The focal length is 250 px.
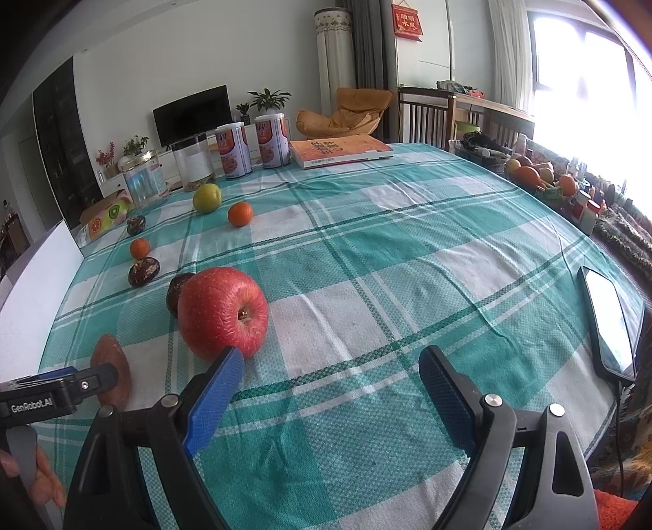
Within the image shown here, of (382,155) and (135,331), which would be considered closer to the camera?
(135,331)

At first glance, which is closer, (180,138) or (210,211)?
(210,211)

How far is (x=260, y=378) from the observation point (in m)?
0.16

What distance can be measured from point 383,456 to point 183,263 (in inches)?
11.29

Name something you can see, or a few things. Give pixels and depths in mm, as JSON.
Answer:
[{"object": "green fruit", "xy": [207, 198], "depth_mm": 347}]

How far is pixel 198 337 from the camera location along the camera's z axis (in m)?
0.14

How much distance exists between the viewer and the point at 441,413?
8.1cm

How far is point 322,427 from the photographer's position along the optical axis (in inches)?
5.32

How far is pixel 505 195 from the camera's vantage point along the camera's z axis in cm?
36.2

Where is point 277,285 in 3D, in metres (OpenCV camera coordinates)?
(-0.049, 0.005, 0.232)

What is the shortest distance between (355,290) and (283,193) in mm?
249

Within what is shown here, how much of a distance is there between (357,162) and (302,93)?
2.61m

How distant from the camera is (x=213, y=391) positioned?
0.265 feet

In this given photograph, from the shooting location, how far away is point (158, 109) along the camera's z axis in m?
1.76

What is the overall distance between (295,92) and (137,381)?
303.9cm

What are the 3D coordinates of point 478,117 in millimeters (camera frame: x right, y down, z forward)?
(1710, -1881, 2052)

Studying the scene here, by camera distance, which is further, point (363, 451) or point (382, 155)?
point (382, 155)

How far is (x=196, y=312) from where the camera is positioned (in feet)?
0.45
